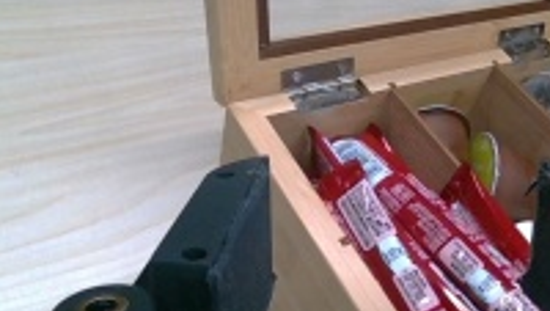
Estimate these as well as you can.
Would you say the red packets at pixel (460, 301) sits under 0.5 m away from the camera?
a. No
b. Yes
b
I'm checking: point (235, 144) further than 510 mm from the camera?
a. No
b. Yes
a
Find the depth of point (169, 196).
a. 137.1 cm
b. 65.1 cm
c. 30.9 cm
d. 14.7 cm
c
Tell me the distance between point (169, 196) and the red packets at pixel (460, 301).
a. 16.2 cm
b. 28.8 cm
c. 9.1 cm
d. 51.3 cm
a
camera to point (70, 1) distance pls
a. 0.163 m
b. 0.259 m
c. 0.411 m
c
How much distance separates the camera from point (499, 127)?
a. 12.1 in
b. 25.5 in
a
